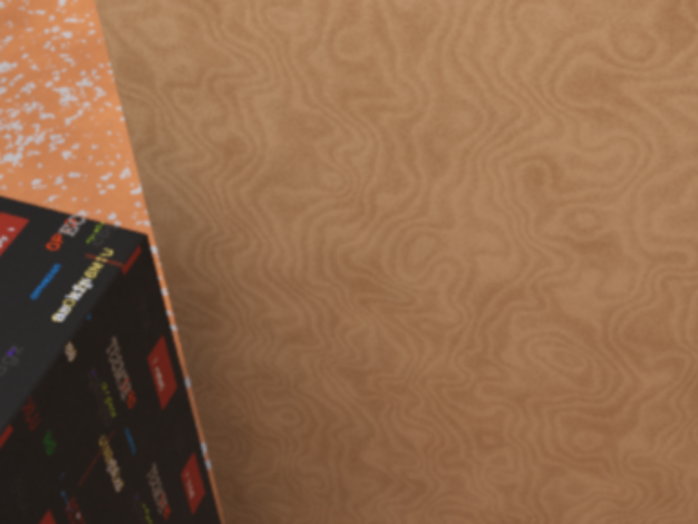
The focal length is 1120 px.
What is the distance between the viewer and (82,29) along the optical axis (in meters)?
0.937

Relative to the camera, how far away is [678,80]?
317 mm

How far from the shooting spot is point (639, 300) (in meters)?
0.387

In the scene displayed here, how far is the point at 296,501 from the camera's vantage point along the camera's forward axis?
55.5 centimetres

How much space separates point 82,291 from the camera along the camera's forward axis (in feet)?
1.154

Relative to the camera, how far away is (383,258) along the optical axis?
1.340 feet

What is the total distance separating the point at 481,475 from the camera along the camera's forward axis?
494 mm

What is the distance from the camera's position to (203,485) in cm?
47.0

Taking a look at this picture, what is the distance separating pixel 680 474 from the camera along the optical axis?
0.454m
